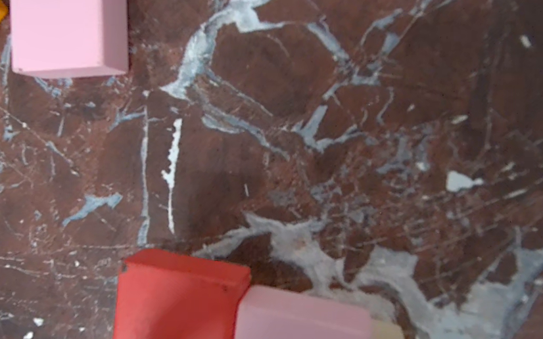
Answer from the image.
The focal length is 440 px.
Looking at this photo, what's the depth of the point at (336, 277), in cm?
~12.6 cm
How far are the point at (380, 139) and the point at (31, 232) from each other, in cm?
~11.3 cm
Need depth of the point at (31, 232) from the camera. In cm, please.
~14.3 cm
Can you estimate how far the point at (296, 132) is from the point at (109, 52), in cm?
~5.6 cm
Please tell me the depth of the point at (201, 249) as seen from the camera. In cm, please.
~13.3 cm
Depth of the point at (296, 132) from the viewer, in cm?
~12.5 cm
